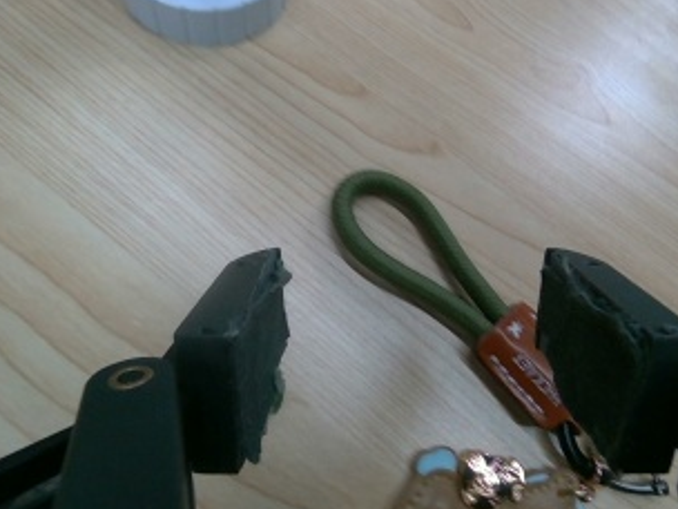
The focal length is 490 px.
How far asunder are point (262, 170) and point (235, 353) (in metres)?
0.10

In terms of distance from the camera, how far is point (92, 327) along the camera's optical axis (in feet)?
0.45

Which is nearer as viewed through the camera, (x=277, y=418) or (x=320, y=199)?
(x=277, y=418)

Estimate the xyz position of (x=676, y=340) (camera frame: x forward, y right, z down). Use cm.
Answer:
(6.4, 4.7, 1.2)

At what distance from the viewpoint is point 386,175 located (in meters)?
0.16

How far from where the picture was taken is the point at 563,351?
8.8cm

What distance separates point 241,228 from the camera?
0.496 ft

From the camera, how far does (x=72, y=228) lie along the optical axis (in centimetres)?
14.4

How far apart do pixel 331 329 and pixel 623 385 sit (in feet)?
0.29

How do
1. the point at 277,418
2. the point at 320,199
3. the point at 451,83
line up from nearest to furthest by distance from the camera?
the point at 277,418, the point at 320,199, the point at 451,83

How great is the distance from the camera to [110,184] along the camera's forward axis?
0.15 meters

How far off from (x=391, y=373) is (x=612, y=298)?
0.08 metres

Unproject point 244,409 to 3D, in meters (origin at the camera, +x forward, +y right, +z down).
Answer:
(0.073, -0.014, 0.023)

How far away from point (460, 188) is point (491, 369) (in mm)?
63

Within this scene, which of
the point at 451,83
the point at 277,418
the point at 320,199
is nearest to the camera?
the point at 277,418

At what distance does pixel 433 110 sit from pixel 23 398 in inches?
6.04

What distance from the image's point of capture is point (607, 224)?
170 millimetres

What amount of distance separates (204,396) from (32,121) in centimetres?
12.7

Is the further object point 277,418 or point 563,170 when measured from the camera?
point 563,170

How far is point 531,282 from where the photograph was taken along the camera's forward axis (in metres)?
0.16

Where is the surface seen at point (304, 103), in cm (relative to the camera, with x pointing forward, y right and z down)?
(17.0, -1.2, -5.2)

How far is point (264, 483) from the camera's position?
0.420 ft

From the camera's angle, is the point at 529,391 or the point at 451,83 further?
the point at 451,83
